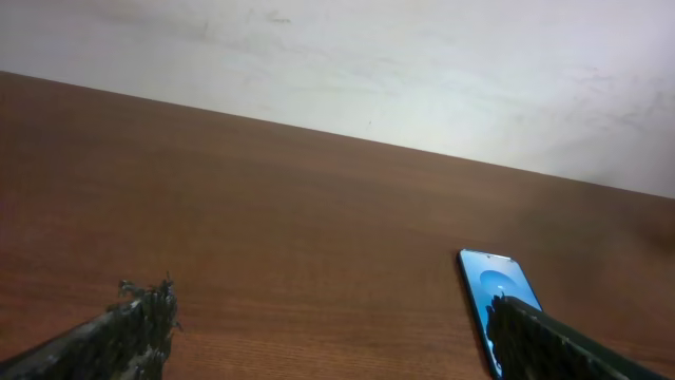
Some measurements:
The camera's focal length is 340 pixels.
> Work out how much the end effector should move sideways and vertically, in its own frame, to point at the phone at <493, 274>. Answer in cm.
Right 17.3 cm / down 18.0 cm.
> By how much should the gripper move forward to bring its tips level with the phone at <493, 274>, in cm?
23.0 cm.
